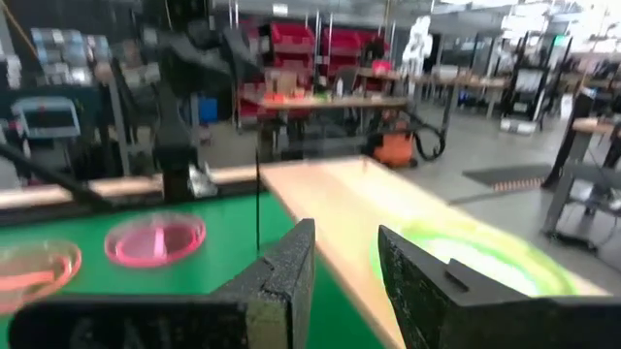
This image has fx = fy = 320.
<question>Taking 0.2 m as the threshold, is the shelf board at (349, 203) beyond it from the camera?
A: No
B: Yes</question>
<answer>B</answer>
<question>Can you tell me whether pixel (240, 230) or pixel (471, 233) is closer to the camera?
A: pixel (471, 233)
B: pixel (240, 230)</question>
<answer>A</answer>
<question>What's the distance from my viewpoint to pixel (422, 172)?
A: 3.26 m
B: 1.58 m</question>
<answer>A</answer>
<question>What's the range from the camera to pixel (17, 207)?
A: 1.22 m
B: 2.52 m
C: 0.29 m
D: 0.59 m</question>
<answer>D</answer>
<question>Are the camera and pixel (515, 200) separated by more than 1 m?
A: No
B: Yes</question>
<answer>B</answer>
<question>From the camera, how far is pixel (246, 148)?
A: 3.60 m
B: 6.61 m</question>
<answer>A</answer>
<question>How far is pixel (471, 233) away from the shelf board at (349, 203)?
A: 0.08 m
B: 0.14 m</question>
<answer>B</answer>
